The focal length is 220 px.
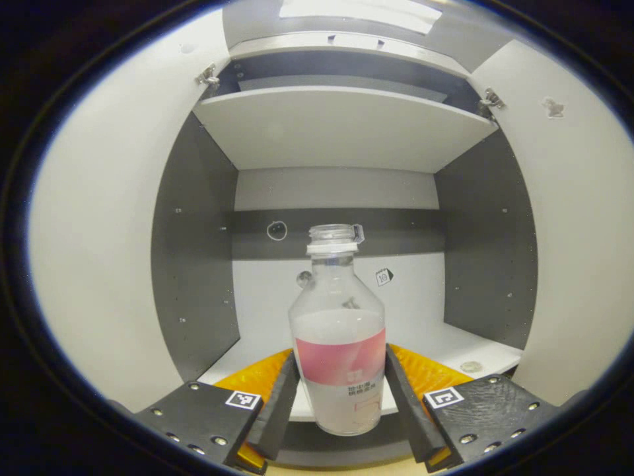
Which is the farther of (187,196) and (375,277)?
(375,277)

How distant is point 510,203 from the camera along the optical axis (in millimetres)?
248

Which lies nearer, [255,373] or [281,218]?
[255,373]

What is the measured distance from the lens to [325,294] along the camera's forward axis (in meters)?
0.11

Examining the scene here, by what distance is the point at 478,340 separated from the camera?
29.3 cm

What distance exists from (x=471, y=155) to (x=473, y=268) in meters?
0.28

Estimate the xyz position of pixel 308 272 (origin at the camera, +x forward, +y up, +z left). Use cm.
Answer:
(44.9, -8.3, 1.9)

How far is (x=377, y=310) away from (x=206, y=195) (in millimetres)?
330

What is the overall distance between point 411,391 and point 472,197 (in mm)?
446

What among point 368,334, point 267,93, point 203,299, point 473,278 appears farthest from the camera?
point 473,278

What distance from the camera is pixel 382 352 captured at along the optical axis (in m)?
0.11

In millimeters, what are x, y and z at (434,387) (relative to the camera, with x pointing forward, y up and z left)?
(71, -90, -59)

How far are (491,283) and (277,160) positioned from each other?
55.0 centimetres

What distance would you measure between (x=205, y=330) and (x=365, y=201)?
0.44 metres

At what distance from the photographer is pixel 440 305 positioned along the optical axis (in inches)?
18.03

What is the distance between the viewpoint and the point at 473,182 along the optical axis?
0.34 metres

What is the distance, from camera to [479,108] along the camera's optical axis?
0.25 m

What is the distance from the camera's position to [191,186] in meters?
0.26

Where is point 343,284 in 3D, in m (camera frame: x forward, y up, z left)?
(0.107, -0.028, -0.013)

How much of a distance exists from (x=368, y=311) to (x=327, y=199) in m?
0.40

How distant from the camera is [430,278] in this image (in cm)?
46.5

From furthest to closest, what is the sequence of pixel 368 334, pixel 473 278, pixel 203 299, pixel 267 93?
pixel 473 278 → pixel 203 299 → pixel 267 93 → pixel 368 334
